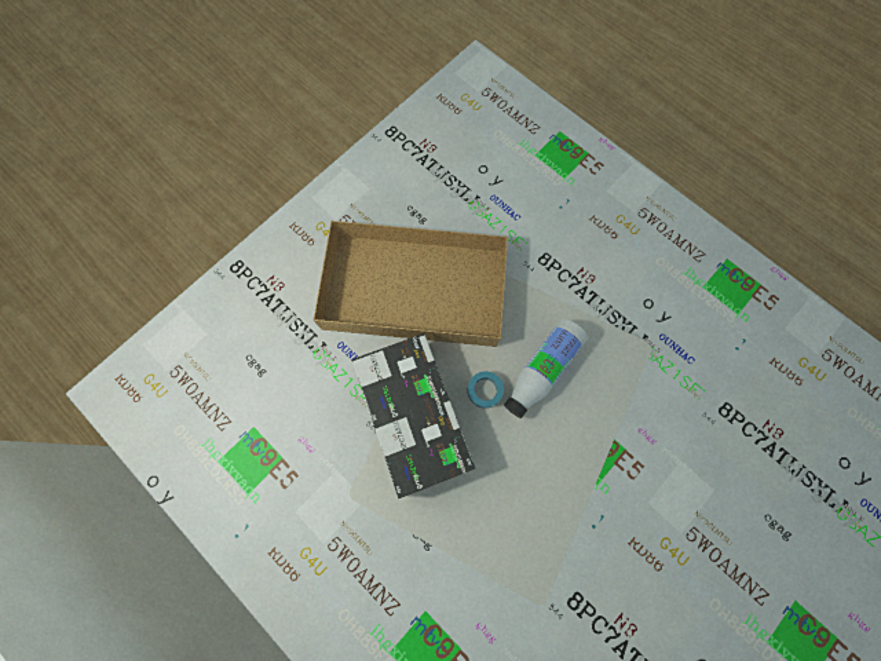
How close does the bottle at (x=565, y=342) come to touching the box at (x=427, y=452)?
69 millimetres
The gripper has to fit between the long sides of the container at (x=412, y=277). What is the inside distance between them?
149 millimetres
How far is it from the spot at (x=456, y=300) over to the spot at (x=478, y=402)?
156 millimetres
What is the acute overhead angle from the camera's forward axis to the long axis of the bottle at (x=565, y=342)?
39°
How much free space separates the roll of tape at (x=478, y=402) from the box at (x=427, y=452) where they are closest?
30 millimetres
